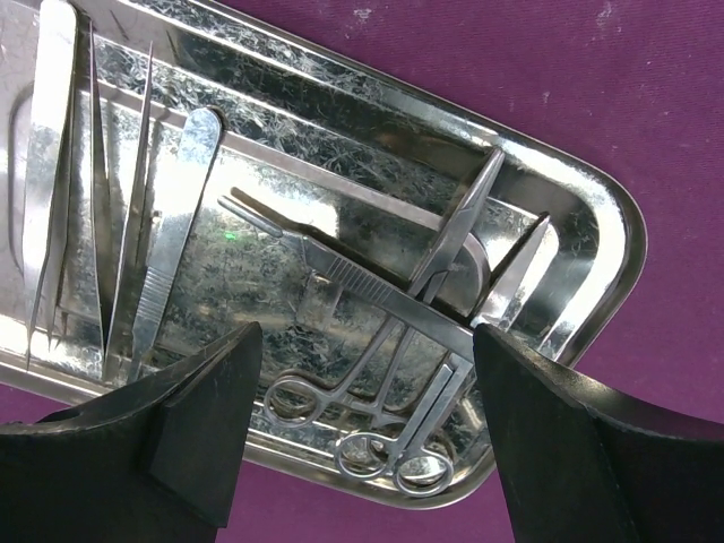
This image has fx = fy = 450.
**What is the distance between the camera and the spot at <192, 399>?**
9.0 cm.

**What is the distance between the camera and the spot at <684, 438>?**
5.0 cm.

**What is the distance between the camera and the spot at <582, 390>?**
8.6 cm.

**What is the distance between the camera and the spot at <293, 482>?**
21.4 cm.

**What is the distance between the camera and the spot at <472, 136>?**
13.7 cm.

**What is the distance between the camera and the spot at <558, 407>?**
8.1 cm.

